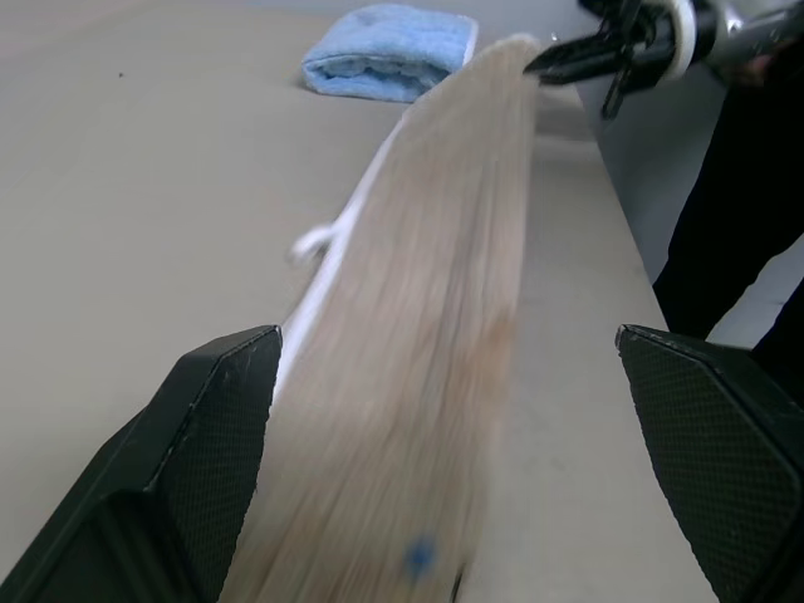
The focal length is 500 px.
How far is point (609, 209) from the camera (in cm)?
35.6
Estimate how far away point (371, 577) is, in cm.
15.8
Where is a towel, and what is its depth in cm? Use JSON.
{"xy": [427, 314], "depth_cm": 25.7}
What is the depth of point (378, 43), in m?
0.449
